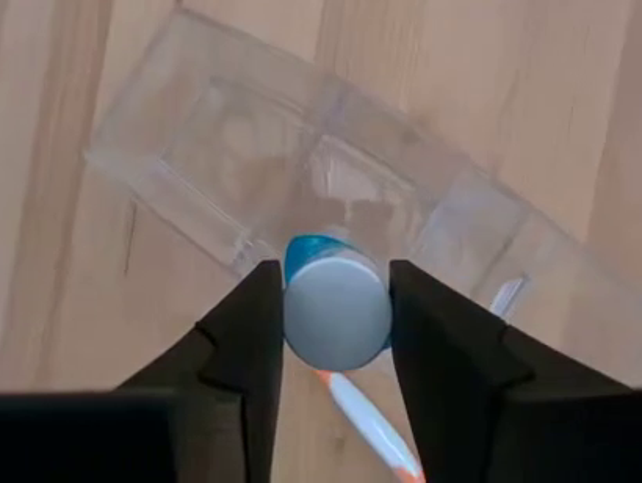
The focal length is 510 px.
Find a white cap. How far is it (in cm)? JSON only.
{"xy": [337, 303], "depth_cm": 9.9}
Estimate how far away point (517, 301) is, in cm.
23.7
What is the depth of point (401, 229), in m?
0.235
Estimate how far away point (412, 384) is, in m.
0.089
